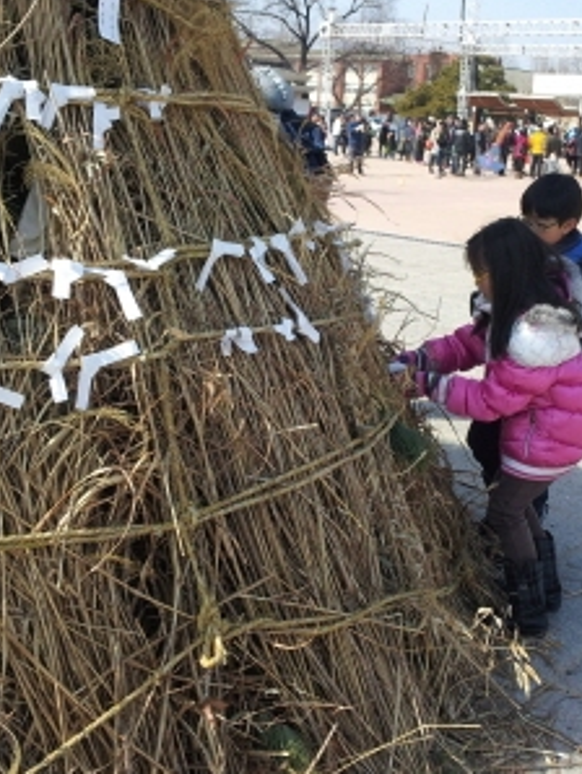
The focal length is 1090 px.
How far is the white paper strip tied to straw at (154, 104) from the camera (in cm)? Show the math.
Endpoints: (160, 85), (160, 120)
Real size ≈ 8.0 cm
Size in the image = 120 - 85 = 35 px
Depth = focal length × real size / size in the image = 1090 × 8.0 / 35 = 249.1 cm
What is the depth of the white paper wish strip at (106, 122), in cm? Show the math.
Endpoints: (100, 101), (100, 152)
Real size ≈ 11.1 cm
Size in the image = 152 - 101 = 51 px
Depth = focal length × real size / size in the image = 1090 × 11.1 / 51 = 237.2 cm
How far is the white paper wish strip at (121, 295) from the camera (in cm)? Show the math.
Endpoints: (97, 267), (138, 320)
Real size ≈ 14.1 cm
Size in the image = √((138 - 97)² + (320 - 267)²) = 67 px
Depth = focal length × real size / size in the image = 1090 × 14.1 / 67 = 229.4 cm
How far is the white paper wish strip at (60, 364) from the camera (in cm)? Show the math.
Endpoints: (74, 325), (54, 402)
Real size ≈ 16.2 cm
Size in the image = √((74 - 54)² + (402 - 325)²) = 80 px
Depth = focal length × real size / size in the image = 1090 × 16.2 / 80 = 220.7 cm
